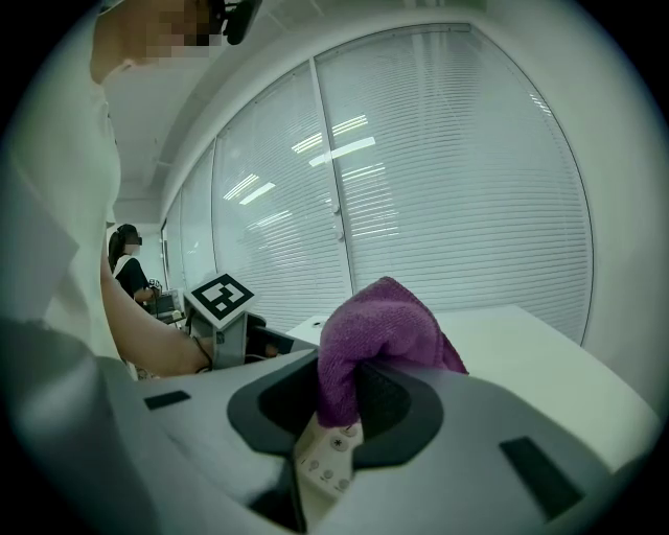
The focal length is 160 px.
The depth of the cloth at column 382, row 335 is 3 in.
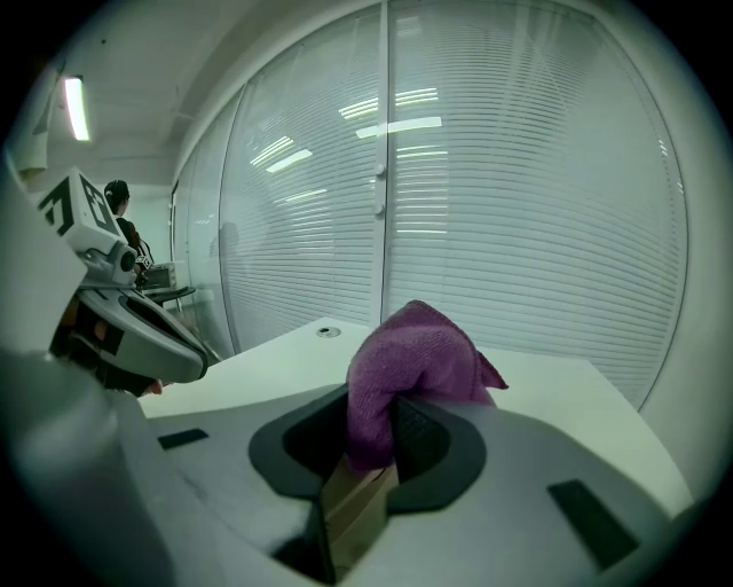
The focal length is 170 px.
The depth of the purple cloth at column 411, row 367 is 3 in.
